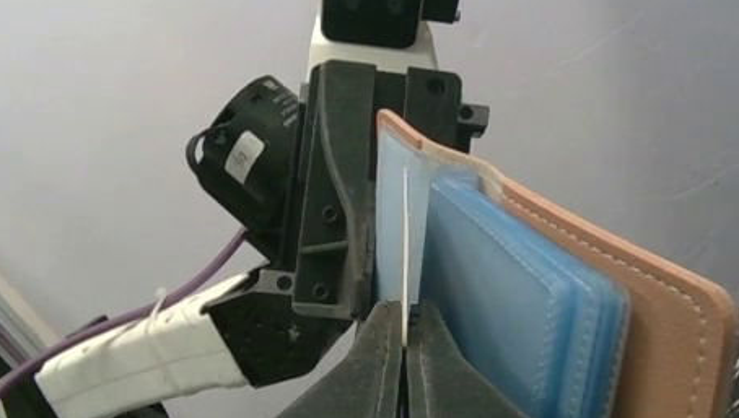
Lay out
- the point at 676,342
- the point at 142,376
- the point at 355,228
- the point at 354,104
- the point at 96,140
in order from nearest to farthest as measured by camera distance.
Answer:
1. the point at 676,342
2. the point at 355,228
3. the point at 354,104
4. the point at 142,376
5. the point at 96,140

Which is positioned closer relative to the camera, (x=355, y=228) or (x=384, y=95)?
(x=355, y=228)

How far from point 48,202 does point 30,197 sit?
0.022m

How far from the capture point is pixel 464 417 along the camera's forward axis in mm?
84

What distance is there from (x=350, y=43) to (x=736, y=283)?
24.77 inches

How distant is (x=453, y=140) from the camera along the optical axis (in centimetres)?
27.0

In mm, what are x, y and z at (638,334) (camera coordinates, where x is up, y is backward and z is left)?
(-20, -108, -42)

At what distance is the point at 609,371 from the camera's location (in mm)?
108

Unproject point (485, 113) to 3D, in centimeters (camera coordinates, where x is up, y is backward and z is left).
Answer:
(4.1, -29.9, -5.0)

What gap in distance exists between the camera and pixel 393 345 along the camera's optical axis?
114mm

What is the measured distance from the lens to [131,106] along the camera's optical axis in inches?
31.82

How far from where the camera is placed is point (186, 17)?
0.787 meters

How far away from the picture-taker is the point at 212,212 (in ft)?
2.672

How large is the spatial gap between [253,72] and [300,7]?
3.44 inches

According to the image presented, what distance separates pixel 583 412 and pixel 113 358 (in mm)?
411

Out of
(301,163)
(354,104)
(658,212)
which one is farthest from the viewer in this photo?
(658,212)

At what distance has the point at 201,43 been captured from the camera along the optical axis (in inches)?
31.07

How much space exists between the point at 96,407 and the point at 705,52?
663 mm

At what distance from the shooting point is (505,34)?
0.750 metres

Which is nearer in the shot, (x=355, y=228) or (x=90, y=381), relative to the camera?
(x=355, y=228)

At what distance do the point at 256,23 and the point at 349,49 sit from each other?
503 millimetres

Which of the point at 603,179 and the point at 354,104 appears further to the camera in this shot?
the point at 603,179

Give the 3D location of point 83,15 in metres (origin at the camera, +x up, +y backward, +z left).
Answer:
(0.213, -0.801, 0.313)
